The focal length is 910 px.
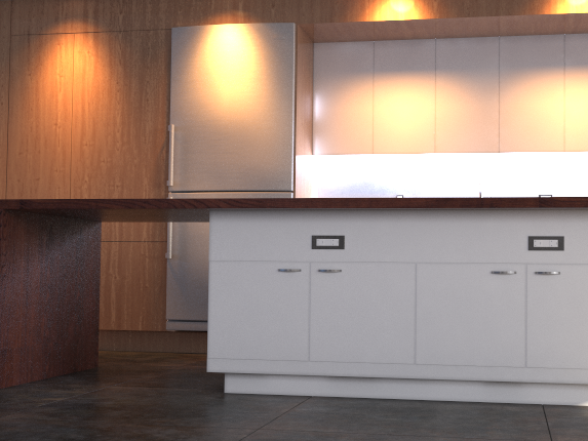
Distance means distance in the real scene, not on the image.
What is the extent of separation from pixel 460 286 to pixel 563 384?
660 millimetres

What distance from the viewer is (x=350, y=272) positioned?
4.38 metres

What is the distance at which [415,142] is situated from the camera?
7.02 m

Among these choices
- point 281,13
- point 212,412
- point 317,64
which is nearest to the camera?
point 212,412

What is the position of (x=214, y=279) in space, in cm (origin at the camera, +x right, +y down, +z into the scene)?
(-39, 29, 454)

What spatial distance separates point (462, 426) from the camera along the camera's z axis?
3576 mm

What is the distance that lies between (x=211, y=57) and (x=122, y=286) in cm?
184

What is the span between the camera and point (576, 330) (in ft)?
13.5

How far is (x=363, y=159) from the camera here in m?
7.34

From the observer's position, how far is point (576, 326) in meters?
4.12

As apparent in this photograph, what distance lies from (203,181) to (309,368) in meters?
2.66

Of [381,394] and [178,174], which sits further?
[178,174]

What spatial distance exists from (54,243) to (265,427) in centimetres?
220

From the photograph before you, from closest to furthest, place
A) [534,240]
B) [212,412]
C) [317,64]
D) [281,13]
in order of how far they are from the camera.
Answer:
[212,412], [534,240], [281,13], [317,64]

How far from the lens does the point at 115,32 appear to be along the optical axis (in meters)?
7.06

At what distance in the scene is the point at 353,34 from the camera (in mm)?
6966

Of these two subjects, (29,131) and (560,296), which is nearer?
(560,296)

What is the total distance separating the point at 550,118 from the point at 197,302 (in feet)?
9.77

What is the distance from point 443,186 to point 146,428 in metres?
4.20

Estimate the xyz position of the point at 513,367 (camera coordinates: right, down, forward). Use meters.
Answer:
(1.02, 0.69, 4.18)

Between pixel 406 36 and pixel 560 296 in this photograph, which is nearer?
pixel 560 296

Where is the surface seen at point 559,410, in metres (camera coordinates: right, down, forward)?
(1.19, 0.85, 3.99)

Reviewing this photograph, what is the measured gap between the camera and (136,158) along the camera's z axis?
6951 mm
